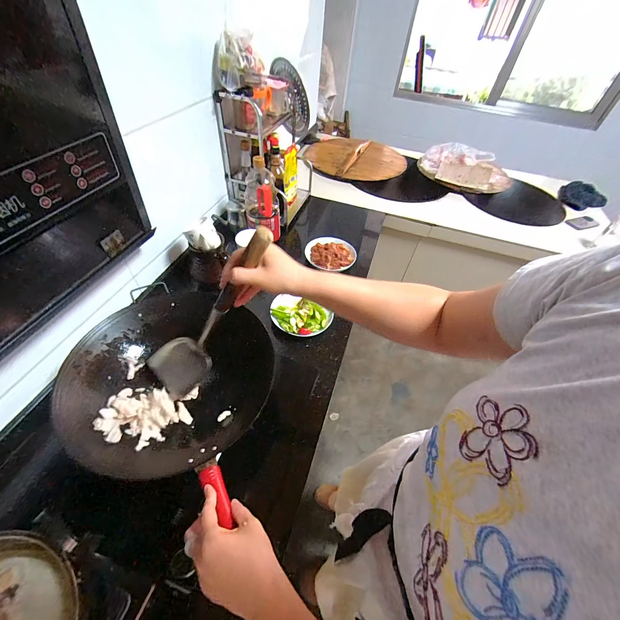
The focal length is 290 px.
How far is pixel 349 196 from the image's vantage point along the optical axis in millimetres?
1395

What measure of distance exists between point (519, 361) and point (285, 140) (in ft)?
4.179

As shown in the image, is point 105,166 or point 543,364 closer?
point 543,364

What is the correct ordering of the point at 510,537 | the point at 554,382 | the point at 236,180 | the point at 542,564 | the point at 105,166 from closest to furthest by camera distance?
the point at 542,564 < the point at 510,537 < the point at 554,382 < the point at 105,166 < the point at 236,180

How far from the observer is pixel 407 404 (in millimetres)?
1629

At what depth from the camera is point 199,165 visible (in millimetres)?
971

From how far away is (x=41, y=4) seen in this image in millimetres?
365

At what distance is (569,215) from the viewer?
4.615ft

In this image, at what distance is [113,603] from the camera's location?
43.3 cm

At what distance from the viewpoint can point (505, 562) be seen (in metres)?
0.185

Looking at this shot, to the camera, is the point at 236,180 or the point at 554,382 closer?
the point at 554,382

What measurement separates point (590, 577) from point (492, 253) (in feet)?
4.494

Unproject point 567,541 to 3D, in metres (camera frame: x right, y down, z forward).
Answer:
(0.144, 0.129, 0.161)

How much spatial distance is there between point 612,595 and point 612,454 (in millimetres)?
67

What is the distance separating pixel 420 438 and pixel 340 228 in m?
1.107

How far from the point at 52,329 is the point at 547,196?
2.083 meters

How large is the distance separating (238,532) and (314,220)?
130.1 centimetres

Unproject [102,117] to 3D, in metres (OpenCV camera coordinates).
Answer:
(-0.350, -0.324, 0.485)

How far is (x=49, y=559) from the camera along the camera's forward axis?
0.384 meters

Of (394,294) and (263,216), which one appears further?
(263,216)

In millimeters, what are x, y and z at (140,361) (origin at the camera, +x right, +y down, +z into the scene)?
(-359, 110, 607)

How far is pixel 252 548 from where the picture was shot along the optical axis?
0.326 metres

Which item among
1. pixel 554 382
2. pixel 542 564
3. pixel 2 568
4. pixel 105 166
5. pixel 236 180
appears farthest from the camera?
pixel 236 180
